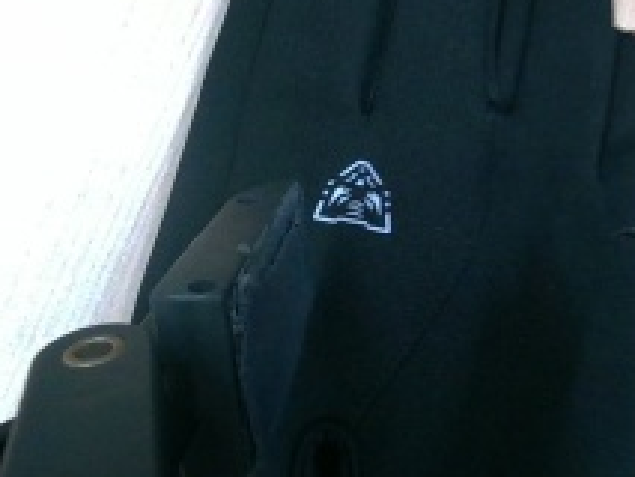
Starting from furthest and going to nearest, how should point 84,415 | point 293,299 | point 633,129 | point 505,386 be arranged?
point 633,129 → point 505,386 → point 293,299 → point 84,415

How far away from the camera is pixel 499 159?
14.6 cm

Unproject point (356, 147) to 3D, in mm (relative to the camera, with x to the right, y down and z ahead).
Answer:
(8, -19, 134)

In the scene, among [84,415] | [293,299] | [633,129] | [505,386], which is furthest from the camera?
[633,129]

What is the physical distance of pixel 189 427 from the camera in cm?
7.9

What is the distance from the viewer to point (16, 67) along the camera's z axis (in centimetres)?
15.8

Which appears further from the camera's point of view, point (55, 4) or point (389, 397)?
point (55, 4)

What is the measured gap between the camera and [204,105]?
0.154m

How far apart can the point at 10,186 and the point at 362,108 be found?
0.254 ft

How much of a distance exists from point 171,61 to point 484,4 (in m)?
0.076

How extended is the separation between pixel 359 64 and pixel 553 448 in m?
0.091

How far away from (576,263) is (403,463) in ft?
0.192

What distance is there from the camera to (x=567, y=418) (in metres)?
0.126

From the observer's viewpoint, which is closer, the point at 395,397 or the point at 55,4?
the point at 395,397

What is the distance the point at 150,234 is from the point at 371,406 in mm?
65

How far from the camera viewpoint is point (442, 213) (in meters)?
0.136

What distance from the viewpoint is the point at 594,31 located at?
0.154 m

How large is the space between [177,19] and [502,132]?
81mm

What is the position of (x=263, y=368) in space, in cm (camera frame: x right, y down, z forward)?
(-0.6, 1.7, 8.5)

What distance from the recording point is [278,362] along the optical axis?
9.1 cm

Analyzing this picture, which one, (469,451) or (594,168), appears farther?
(594,168)

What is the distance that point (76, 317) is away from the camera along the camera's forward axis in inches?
5.77

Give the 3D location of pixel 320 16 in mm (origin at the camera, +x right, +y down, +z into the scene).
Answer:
(1, -51, 151)
